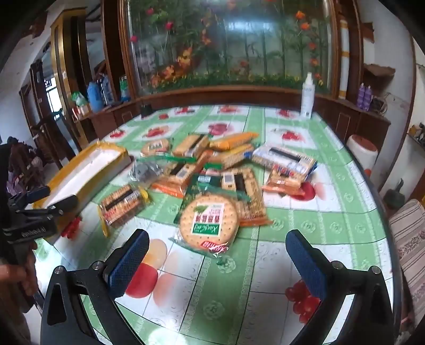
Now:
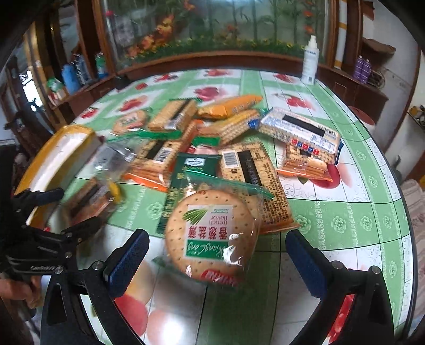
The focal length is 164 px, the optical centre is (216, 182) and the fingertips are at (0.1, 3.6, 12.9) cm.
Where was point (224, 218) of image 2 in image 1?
[218, 210]
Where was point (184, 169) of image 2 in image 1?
[197, 183]
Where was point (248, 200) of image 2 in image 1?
[237, 204]
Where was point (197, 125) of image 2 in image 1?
[208, 154]
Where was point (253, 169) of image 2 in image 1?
[243, 185]
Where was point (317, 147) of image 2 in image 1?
[292, 170]
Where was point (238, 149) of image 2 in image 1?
[234, 172]
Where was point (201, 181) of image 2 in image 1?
[206, 190]
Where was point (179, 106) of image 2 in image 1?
[195, 139]
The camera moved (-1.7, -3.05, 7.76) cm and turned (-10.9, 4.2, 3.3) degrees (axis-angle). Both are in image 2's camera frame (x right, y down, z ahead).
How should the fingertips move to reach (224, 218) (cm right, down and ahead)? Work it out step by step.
In image 1: (218, 210)
Lens distortion: small
Corrected for the turn = (218, 210) rotated by (10.9, -4.2, -3.3) degrees = (207, 179)
Shift in y = 179 - 218 = -39 px
Pixels from centre = 179 - 182 = -3 px
Depth = (focal length * move down - pixels from centre * move ahead) / shift = (164 * (-3.05) - (-3) * 7.76) / (-39) = (-500.2 - (-23.28)) / (-39) = -476.92 / (-39) = 12.2 cm
Right of the camera = (x - centre x) * depth / focal length = (224 - 216) * 12.2 / 164 = 0.6 cm
Down from the camera = (y - centre y) * depth / focal length = (218 - 182) * 12.2 / 164 = 2.7 cm
From the fingertips = (right, down, depth) - fingertips = (0.6, 2.7, 12.2) - (0.1, 3.6, 12.9) = (0.5, -0.9, -0.7) cm
Between the fingers? maybe
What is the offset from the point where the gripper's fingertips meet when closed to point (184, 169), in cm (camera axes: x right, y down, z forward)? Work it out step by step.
In image 1: (197, 183)
Lens distortion: small
Corrected for the turn = (197, 183) rotated by (10.9, -4.2, -3.3) degrees = (183, 153)
Shift in y = 153 - 169 = -16 px
Pixels from centre = 153 - 182 = -29 px
Depth = (focal length * move down - pixels from centre * move ahead) / shift = (164 * (-3.05) - (-29) * 7.76) / (-16) = (-500.2 - (-225.04)) / (-16) = -275.16 / (-16) = 17.2 cm
Right of the camera = (x - centre x) * depth / focal length = (184 - 216) * 17.2 / 164 = -3.4 cm
Down from the camera = (y - centre y) * depth / focal length = (169 - 182) * 17.2 / 164 = -1.4 cm
From the fingertips = (right, down, depth) - fingertips = (-3.4, -1.4, 17.2) - (0.1, 3.6, 12.9) = (-3.5, -5.0, 4.3) cm
Between the fingers? no
